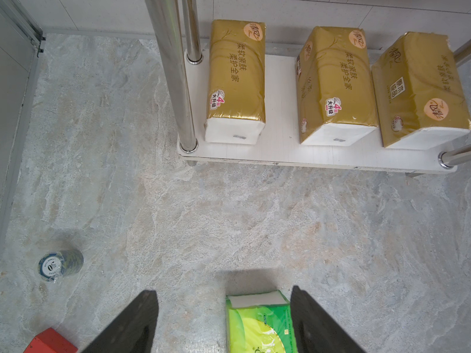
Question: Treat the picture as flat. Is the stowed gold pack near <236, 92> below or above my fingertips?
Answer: Above

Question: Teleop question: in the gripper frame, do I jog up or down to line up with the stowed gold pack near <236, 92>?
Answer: up

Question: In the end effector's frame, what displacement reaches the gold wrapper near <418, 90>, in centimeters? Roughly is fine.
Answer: 28 to the right, 7 up, 25 forward

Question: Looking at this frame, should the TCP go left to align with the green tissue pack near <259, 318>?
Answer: No

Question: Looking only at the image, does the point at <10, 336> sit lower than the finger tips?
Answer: Yes

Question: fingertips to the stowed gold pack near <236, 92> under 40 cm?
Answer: Yes

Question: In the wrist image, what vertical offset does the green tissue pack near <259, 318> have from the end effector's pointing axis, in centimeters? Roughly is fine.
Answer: 19 down

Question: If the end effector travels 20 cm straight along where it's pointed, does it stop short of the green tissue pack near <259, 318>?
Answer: No

